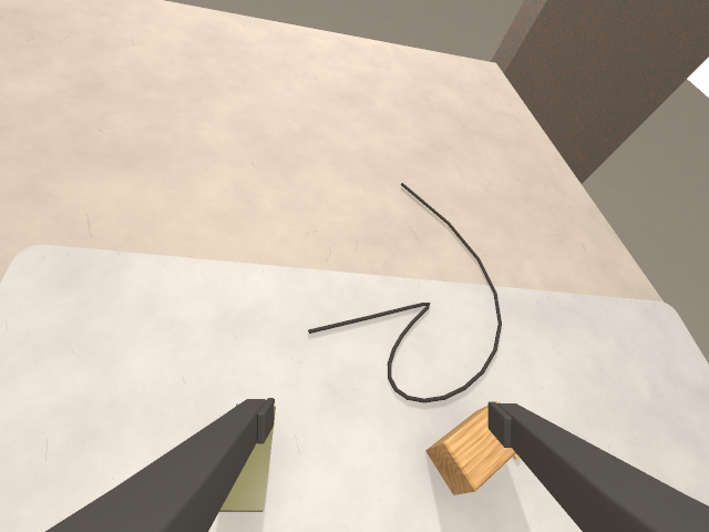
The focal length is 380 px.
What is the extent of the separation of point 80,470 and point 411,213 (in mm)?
371

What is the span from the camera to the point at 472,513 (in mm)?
279

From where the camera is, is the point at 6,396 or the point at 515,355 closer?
the point at 6,396

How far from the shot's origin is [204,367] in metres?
0.288

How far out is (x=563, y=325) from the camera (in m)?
0.408

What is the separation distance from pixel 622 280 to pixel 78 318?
57.9 centimetres

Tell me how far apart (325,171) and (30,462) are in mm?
359

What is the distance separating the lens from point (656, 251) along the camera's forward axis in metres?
2.072

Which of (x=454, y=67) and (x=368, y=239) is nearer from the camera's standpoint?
(x=368, y=239)

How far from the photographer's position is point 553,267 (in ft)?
1.504

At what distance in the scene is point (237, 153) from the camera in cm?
42.9

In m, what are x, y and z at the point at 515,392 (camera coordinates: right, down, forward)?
(0.147, 0.116, 0.346)

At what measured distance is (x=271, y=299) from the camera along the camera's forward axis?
1.100ft

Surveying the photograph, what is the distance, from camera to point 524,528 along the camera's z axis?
283 mm

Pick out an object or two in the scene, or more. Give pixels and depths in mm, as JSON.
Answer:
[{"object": "block", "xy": [252, 481], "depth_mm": 236}]

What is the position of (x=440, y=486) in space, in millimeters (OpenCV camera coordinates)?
(64, 165, 284)

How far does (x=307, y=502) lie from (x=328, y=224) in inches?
9.93
